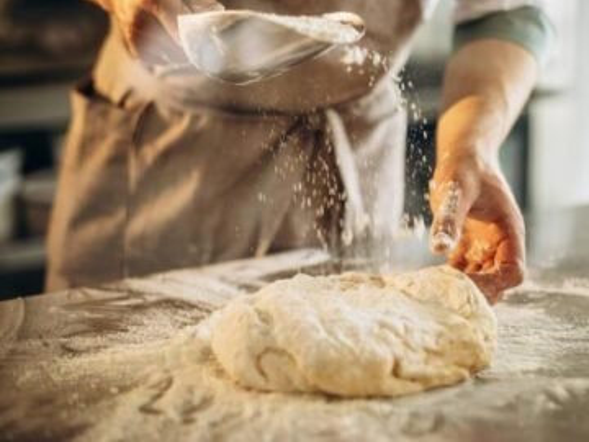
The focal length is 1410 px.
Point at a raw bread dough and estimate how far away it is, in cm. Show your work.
Position in the image: (355, 333)
Edges: (211, 342), (493, 326)
Apparent size = sqrt((493 - 211)^2 + (342 - 326)^2) = 282 px
Actual size: about 31.0 cm
Distance = focal length * actual size / apparent size = 1410 * 31.0 / 282 = 155.0 cm
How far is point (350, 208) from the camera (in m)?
2.098
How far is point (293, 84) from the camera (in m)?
2.026
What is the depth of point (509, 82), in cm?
204.7
